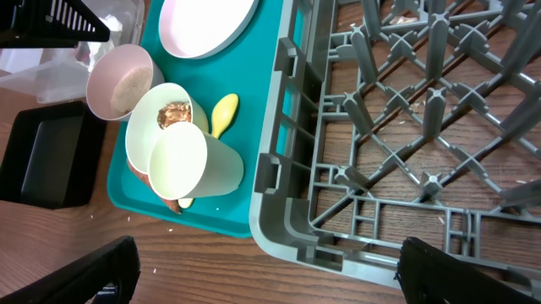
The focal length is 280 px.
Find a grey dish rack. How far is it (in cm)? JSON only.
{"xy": [327, 46], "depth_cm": 29.2}
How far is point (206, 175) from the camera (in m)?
0.26
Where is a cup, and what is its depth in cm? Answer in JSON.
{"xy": [196, 167], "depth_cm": 25.5}
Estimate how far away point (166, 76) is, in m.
0.44
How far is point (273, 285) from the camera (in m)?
0.28
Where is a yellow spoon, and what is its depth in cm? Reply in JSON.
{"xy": [226, 106], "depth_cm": 34.6}
